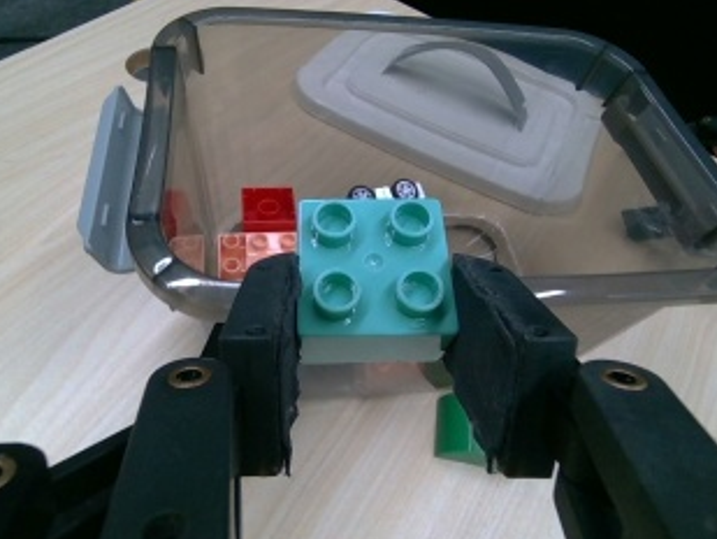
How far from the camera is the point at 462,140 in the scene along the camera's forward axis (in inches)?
13.44

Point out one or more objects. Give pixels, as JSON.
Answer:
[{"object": "clear bin", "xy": [653, 156]}, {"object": "teal brick", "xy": [374, 279]}]

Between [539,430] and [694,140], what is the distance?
21.9cm

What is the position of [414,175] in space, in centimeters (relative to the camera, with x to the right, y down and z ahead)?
(4.1, -6.9, 37.5)

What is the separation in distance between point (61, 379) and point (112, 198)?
0.391 ft

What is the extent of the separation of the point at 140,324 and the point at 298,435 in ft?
0.352

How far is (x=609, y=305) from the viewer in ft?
0.574

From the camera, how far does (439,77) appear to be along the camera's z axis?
0.939ft

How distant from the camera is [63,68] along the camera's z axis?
0.384m

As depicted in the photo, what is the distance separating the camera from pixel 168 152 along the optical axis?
177 mm

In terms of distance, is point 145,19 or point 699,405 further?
point 145,19

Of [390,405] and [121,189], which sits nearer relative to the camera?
[121,189]

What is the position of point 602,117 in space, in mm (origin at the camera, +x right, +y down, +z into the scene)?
(133, -83, 282)

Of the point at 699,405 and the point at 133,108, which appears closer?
the point at 133,108

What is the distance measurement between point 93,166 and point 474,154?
24.9 centimetres

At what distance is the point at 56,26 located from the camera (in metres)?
1.412

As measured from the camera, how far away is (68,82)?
1.235ft

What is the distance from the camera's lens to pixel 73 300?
27.4cm
